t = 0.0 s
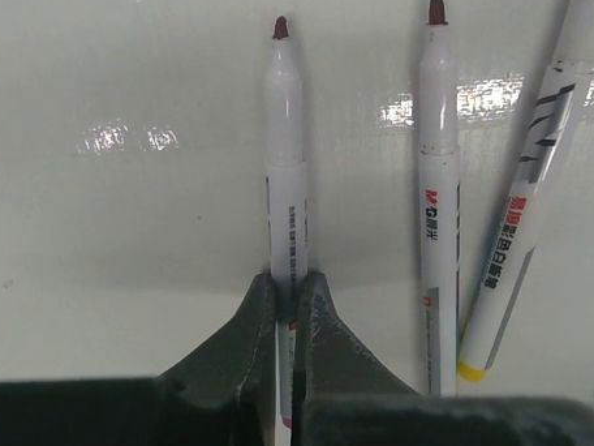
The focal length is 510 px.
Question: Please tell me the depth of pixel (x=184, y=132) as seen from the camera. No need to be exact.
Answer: 123 mm.

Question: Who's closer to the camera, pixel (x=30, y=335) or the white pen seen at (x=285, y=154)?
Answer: The white pen seen at (x=285, y=154).

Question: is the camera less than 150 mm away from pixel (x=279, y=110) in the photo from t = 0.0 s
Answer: Yes.

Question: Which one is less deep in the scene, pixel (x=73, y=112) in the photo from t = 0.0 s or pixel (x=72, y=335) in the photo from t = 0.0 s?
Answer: Pixel (x=73, y=112) in the photo from t = 0.0 s.

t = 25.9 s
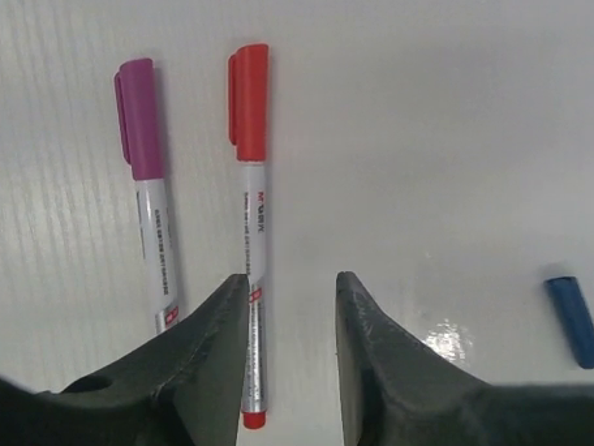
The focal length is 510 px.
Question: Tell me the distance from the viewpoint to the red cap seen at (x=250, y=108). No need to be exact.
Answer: 180 mm.

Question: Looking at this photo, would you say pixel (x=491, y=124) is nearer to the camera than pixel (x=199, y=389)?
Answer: No.

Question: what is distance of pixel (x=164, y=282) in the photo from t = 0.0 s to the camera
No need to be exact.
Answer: 150 mm.

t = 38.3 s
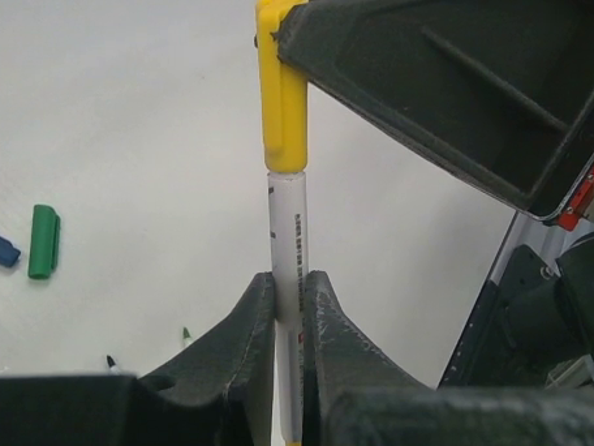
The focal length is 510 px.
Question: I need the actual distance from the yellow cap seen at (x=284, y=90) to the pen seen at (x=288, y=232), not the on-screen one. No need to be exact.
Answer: 36 mm.

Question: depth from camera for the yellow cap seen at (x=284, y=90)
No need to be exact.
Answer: 116 mm.

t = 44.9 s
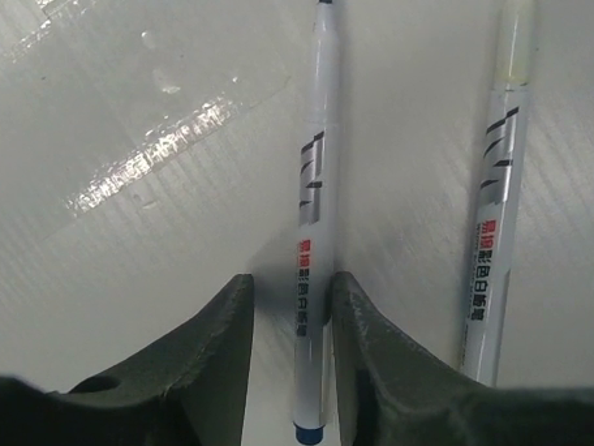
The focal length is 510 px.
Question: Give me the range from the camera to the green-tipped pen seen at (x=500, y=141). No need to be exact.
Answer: 127 mm.

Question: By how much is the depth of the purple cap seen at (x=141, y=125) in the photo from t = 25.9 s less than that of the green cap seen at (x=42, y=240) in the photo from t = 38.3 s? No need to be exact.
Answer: 108 mm.

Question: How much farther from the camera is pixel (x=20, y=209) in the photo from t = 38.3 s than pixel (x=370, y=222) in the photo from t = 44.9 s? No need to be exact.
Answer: 152 mm.

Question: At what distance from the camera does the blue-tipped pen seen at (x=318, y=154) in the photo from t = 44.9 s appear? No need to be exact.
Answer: 138 mm.

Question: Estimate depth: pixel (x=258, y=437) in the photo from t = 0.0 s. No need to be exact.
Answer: 65 mm.

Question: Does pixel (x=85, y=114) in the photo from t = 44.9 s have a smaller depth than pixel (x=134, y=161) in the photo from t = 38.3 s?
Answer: Yes.

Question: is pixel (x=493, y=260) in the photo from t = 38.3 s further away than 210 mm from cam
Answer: Yes.

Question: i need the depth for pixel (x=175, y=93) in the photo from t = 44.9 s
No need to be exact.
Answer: 137 mm.

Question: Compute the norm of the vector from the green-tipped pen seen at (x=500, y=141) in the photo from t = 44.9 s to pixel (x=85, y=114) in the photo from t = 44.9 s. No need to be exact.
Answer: 112 mm.

